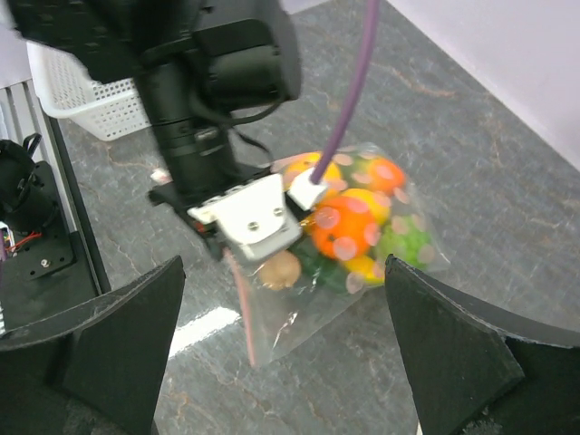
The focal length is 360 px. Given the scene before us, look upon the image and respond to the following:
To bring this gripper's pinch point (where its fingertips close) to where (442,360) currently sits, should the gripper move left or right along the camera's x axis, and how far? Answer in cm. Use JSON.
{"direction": "right", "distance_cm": 4.4}

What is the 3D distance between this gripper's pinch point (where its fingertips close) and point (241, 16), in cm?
14.4

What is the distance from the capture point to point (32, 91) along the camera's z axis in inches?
25.67

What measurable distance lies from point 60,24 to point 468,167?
1.808ft

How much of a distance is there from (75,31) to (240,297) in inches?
13.80

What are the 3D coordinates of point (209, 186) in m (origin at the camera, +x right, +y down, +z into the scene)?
(-0.061, -0.025, 0.274)

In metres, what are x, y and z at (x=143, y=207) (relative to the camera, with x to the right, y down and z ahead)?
(-0.219, -0.017, 0.534)

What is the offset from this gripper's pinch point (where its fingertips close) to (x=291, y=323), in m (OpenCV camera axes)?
(0.006, 0.114, 0.303)

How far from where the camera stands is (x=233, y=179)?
28.2 centimetres

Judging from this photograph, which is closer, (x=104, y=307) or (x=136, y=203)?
(x=104, y=307)

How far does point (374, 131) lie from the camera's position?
1.945ft

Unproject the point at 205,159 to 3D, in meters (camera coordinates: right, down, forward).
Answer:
(-0.062, -0.044, 0.264)

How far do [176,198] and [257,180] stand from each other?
7.1 centimetres

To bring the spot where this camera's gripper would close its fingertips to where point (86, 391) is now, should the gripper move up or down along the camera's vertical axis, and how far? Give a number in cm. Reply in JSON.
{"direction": "down", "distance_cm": 1.7}

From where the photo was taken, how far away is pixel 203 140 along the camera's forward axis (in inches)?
10.20

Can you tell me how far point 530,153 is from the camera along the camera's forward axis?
0.568 metres

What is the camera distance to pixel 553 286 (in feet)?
1.536

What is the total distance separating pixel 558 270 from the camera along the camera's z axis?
0.478m

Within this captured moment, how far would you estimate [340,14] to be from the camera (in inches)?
29.03

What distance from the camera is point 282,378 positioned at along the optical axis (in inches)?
16.67

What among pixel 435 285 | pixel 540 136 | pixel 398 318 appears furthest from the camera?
pixel 540 136

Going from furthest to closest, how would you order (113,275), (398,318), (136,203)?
(136,203) > (113,275) > (398,318)

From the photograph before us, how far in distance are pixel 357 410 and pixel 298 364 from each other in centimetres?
8.4

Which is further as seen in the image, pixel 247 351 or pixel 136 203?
pixel 136 203

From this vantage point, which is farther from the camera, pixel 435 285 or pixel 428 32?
pixel 428 32

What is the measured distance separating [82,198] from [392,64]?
23.23 inches

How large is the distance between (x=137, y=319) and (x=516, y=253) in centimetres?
53.1
